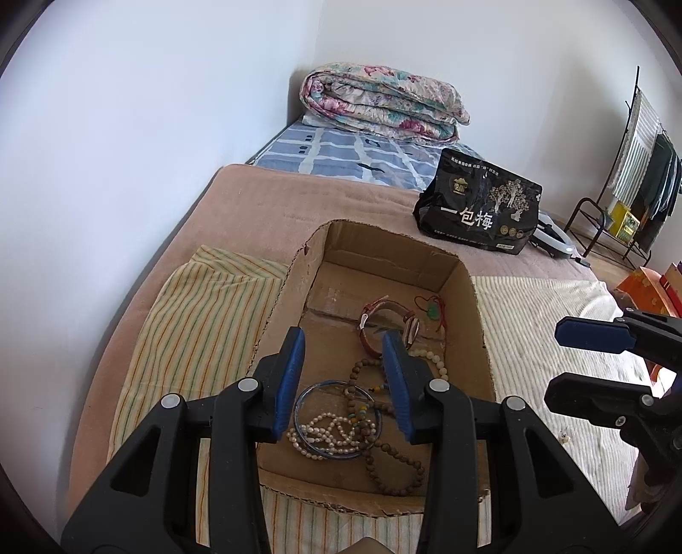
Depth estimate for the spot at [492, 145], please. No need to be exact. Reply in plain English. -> The spot at [492, 145] is at a depth of 142 centimeters.
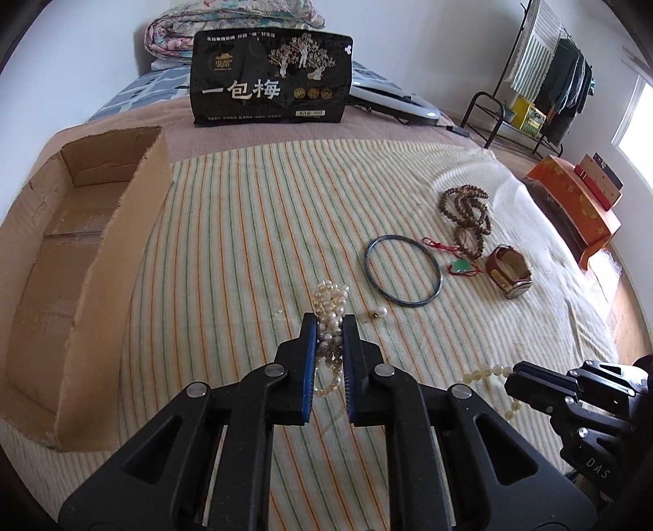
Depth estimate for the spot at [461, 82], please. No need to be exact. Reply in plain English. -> The spot at [461, 82] is at a depth of 147 centimeters.
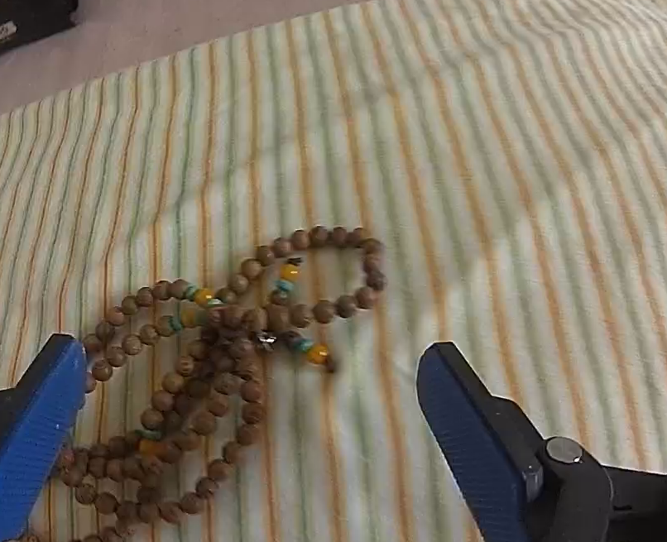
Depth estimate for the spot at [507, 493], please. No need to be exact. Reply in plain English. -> The spot at [507, 493] is at a depth of 7 centimeters.
